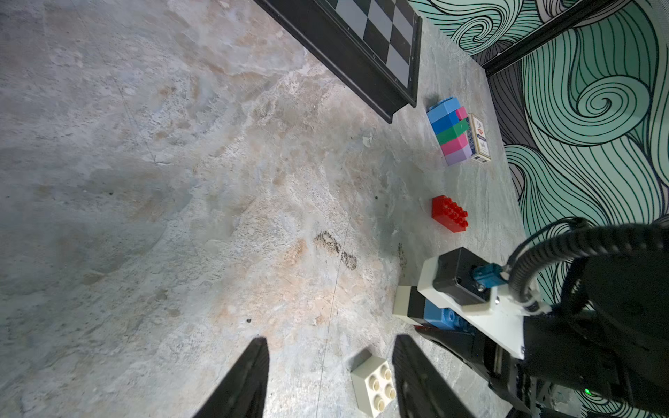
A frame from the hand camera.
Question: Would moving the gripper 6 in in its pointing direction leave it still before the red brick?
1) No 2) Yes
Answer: 2

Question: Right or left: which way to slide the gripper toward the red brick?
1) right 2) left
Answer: 1

